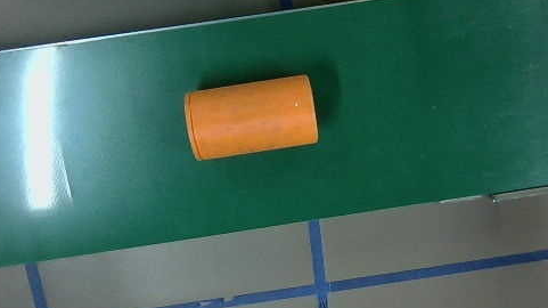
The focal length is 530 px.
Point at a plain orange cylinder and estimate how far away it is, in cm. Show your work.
Position in the image: (261, 116)
Endpoints: (187, 127), (313, 108)
Span in the image = √((313 - 187)² + (127 - 108)²) = 127 px
True span ≈ 7.9 cm
Depth = focal length × true span / span in the image = 530 × 7.9 / 127 = 33.0 cm
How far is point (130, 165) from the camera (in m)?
0.370
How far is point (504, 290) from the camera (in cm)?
48.8
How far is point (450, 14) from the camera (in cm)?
36.0
